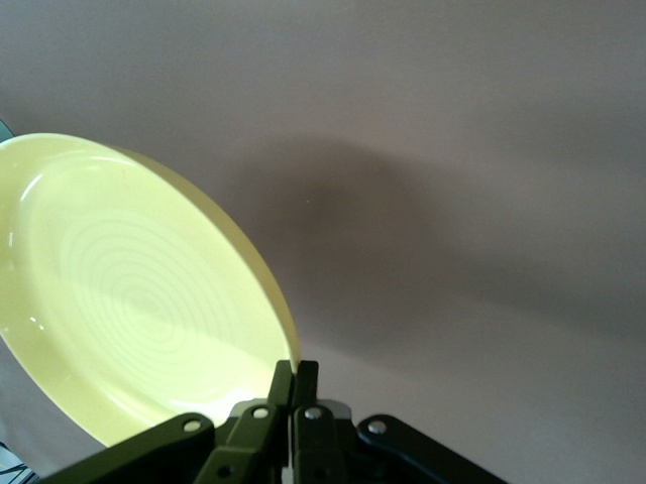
> distance from camera to the plate at (132, 301)?
19.1 centimeters.
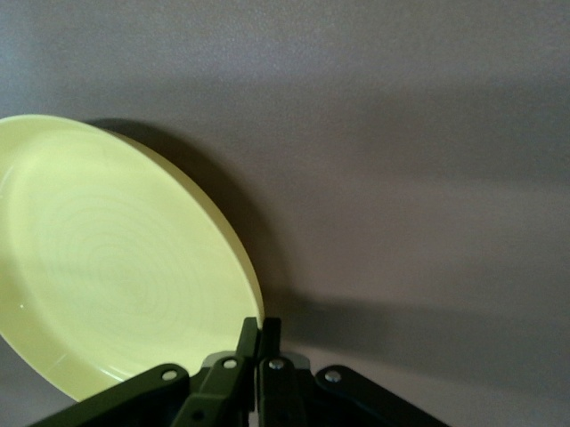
> distance from camera to the yellow plate at (117, 267)?
18.1 centimeters.
